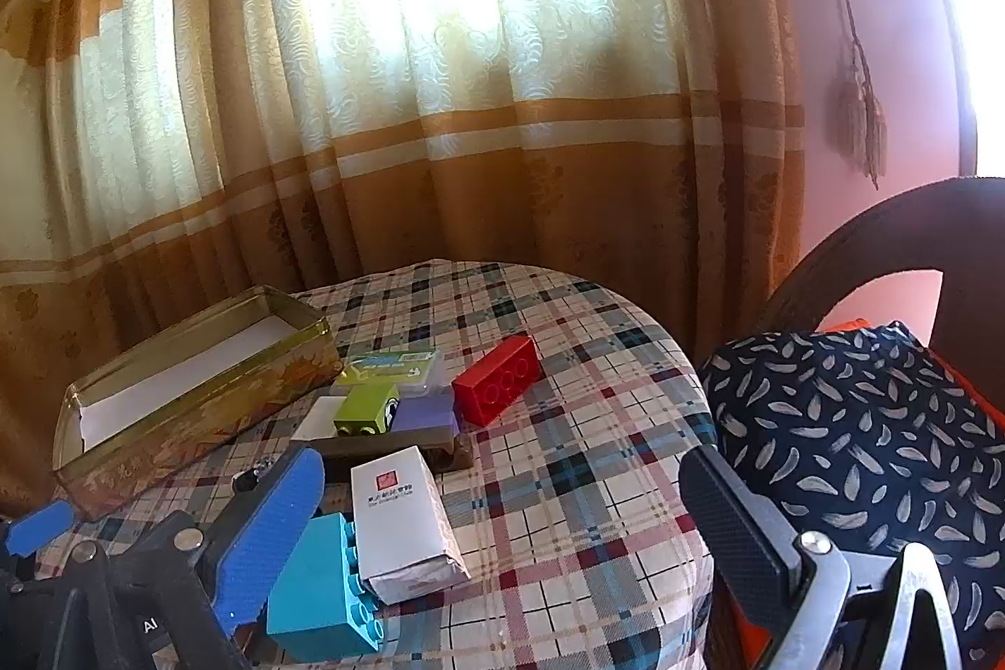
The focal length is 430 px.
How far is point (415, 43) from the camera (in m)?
0.51
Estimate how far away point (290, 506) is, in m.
0.09
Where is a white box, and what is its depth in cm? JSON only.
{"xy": [410, 554], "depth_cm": 16.2}
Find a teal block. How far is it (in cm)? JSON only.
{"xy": [319, 608], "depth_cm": 13.5}
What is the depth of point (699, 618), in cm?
13.7
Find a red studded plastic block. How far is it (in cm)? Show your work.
Location: (508, 370)
Edge pixels: (481, 359), (514, 400)
Span in the image = sqrt((514 - 481)^2 + (400 - 359)^2) = 53 px
True span: about 3.6 cm
Distance from the camera = focal length * true span / span in the image = 430 * 3.6 / 53 = 29.2 cm
